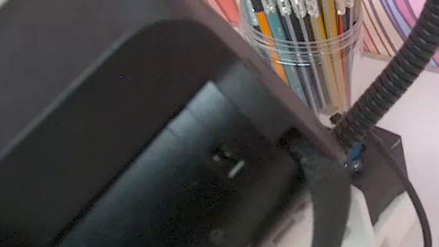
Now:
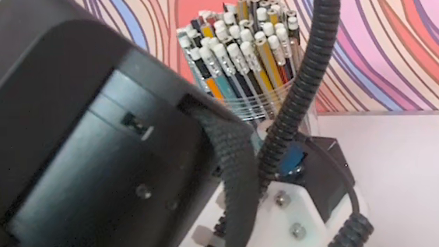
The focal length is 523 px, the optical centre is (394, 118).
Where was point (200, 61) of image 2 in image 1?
out of view
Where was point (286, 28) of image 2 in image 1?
out of view
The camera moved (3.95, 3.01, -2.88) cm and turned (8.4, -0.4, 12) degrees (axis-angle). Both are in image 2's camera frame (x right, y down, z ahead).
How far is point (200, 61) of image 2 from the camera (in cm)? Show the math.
In image 1: out of view, so can't triangulate
Depth by eye ≈ 34.1 cm
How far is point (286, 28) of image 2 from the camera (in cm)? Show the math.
In image 1: out of view, so can't triangulate
Depth by eye ≈ 35.8 cm
